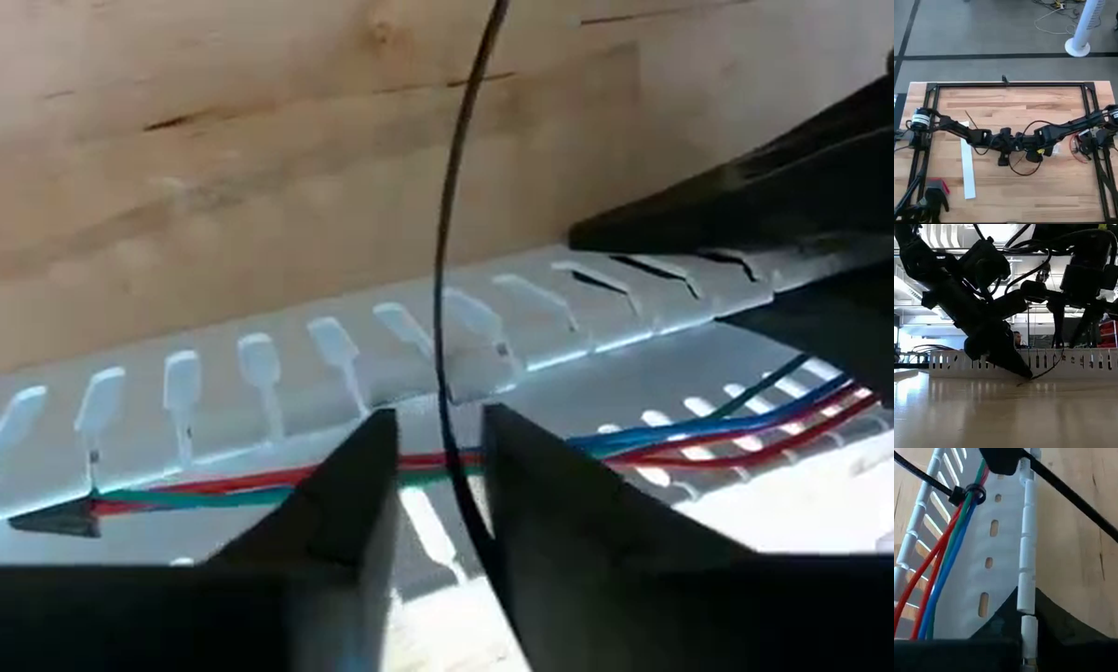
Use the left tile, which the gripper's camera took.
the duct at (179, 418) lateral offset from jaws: 5 cm left.
